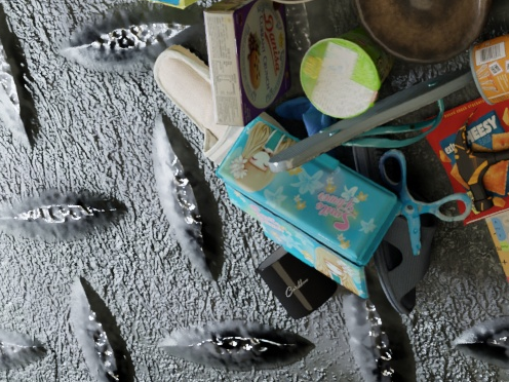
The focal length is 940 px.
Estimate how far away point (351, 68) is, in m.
1.089
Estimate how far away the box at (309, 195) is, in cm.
115.8
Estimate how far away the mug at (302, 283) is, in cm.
130.5
